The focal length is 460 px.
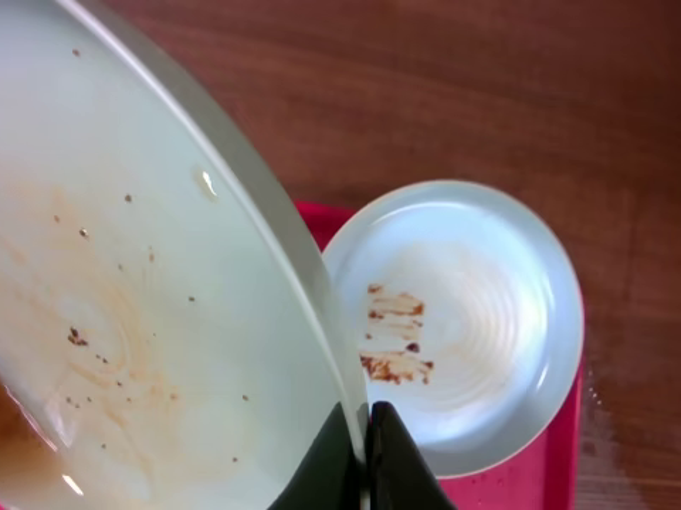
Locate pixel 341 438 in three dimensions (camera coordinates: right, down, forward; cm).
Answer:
(0.0, 3.0, 7.5)

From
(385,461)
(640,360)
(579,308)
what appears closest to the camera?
(385,461)

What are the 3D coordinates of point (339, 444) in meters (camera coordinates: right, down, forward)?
(0.000, 0.030, 0.073)

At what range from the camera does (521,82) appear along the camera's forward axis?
35.3 centimetres

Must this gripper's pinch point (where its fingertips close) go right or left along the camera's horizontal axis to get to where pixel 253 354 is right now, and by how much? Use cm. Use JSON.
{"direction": "left", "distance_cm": 2.5}

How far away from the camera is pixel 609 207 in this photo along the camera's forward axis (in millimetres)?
352

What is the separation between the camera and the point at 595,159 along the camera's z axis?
0.35 metres

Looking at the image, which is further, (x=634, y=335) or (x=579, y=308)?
(x=634, y=335)

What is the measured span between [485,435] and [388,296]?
0.375ft

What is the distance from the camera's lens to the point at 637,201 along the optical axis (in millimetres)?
356

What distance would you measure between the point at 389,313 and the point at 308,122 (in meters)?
0.14

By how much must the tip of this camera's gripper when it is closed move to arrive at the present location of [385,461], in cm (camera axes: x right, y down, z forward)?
(0.2, -0.4, -2.8)

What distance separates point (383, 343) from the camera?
0.976ft

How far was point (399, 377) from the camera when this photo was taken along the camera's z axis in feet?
0.98

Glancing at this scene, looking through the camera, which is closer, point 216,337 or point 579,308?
point 216,337

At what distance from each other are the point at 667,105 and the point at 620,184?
90 mm

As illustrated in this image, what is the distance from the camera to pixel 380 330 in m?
0.30

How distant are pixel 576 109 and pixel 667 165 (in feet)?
0.30

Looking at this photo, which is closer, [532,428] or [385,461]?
[385,461]

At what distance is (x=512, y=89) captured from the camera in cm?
35.1

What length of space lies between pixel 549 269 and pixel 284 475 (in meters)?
0.24

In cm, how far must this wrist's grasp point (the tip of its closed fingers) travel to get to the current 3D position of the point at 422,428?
22.5

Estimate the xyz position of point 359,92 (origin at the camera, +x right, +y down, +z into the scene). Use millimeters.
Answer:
(14, -117, 331)

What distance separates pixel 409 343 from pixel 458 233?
0.264 feet

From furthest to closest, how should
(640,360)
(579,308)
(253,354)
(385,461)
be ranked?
(640,360)
(579,308)
(253,354)
(385,461)

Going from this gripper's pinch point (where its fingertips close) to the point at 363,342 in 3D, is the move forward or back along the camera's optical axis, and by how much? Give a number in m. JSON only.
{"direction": "forward", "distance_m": 0.201}

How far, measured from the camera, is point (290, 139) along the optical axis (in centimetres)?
31.9
